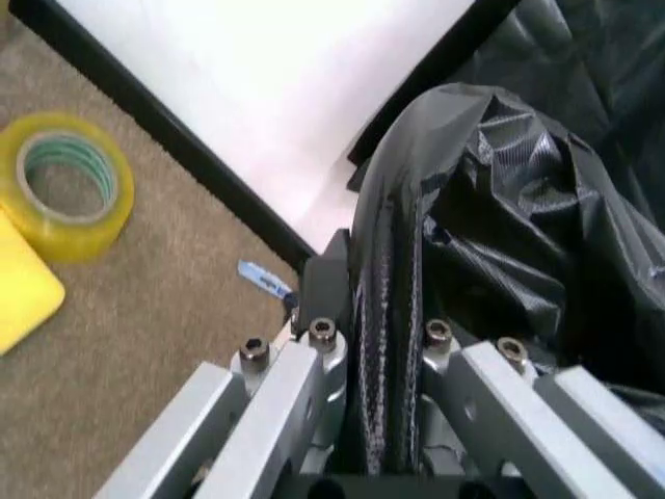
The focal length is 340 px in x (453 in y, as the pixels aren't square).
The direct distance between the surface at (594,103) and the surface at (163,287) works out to 51.3 cm.
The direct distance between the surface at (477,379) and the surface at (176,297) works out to 43.2 cm.
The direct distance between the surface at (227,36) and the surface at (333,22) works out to 12.6 cm.
